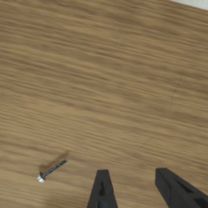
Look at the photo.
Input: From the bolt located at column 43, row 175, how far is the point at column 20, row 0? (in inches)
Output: 5 inches
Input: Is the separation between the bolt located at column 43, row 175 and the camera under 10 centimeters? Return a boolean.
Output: false
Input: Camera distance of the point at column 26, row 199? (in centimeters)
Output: 17 centimeters
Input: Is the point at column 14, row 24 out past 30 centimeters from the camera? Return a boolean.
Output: false
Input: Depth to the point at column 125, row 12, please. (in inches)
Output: 6 inches
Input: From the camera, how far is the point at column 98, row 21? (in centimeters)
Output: 15 centimeters
